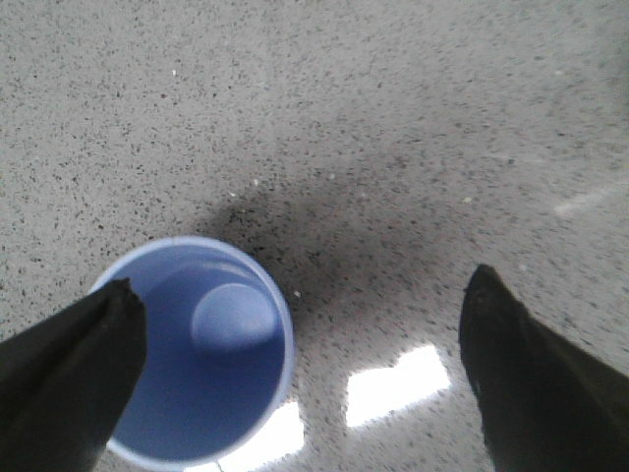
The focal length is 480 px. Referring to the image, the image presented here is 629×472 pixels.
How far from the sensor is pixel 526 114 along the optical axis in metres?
0.294

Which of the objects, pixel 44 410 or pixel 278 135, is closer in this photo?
pixel 44 410

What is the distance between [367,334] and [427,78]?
16.0cm

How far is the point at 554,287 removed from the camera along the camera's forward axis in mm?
275

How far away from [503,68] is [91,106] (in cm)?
25.5

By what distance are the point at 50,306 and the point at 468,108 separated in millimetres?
273

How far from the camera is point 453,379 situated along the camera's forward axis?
0.267 metres

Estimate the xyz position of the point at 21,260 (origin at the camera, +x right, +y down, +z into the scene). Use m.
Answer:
(-0.172, 0.027, 0.285)

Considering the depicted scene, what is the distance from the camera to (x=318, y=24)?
1.008 feet

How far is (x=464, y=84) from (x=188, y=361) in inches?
9.01

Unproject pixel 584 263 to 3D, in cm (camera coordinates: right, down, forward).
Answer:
(15.3, 2.8, 27.7)

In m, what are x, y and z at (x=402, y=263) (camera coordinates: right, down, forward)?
(0.050, 0.028, 0.279)

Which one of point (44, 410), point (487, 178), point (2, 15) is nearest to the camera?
point (44, 410)

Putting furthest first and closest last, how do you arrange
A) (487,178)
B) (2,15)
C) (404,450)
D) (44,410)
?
(2,15)
(487,178)
(404,450)
(44,410)

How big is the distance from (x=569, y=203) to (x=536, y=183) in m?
0.022

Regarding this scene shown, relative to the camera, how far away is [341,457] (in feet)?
0.860

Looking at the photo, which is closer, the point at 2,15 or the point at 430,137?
the point at 430,137

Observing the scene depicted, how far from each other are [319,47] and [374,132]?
65 mm

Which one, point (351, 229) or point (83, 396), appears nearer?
point (83, 396)

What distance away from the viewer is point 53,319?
0.080 metres

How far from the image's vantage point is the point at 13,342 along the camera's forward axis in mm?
74

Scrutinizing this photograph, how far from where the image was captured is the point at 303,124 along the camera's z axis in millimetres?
296

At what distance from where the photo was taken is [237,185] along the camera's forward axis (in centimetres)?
29.0
